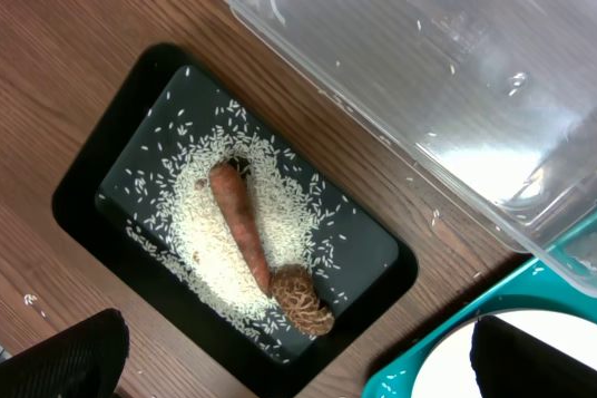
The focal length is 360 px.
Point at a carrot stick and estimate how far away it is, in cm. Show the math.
Pixel: (224, 177)
Edge pixels: (217, 164), (269, 284)
Span in pixels = sqrt((269 - 217)^2 + (284 - 164)^2) = 131 px
True span: about 11.2 cm
Distance from the camera = focal length * true span / span in pixels = 360 * 11.2 / 131 = 30.8 cm
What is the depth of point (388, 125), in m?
0.290
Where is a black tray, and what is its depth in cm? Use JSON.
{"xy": [95, 207], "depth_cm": 34.1}
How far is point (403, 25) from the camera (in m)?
0.274
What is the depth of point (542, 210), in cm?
28.3
